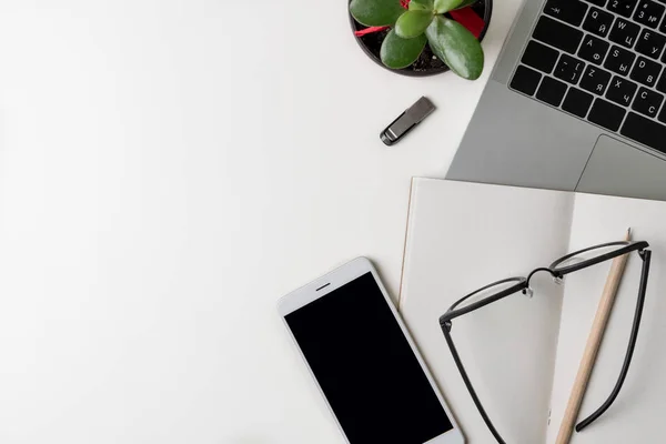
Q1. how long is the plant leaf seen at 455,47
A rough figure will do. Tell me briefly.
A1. Probably 45 mm.

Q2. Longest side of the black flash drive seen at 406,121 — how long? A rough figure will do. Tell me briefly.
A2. 44 mm.

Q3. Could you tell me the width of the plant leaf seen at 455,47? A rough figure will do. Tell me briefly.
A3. Probably around 25 mm.

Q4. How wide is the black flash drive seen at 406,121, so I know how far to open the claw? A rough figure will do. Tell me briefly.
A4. Maybe 12 mm.

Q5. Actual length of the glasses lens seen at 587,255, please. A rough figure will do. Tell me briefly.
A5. Around 54 mm, longest side.

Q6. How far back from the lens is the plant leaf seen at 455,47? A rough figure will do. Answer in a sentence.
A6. I'd say 667 mm.

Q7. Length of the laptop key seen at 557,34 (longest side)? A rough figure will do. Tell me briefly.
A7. Roughly 31 mm at its longest.

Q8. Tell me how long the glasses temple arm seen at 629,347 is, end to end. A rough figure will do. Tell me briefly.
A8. About 128 mm, I think.

